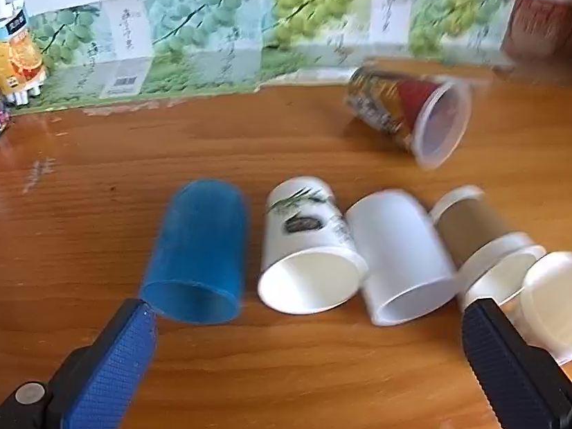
For a two-finger grasp, how wide is the blue cup @ (193, 280)? Roughly is fine. Tell me briefly. Width-wise, the blue cup @ (193, 280) comes in at 65 mm.
Would you mind estimating how wide the white cup @ (312, 267) is? Roughly is fine. Use a full sentence. To fit around the white cup @ (312, 267), the fingers should spread 64 mm.
Estimate the true distance between the blue cup @ (193, 280) and the white cup @ (312, 267). Roughly is fine. Use a full sentence. In the real scene, the blue cup @ (193, 280) and the white cup @ (312, 267) are separated by 80 mm, point to point.
Guess the length of the blue cup @ (193, 280). Roughly is fine. Tell me briefly. Tip to tip, the blue cup @ (193, 280) measures about 113 mm.
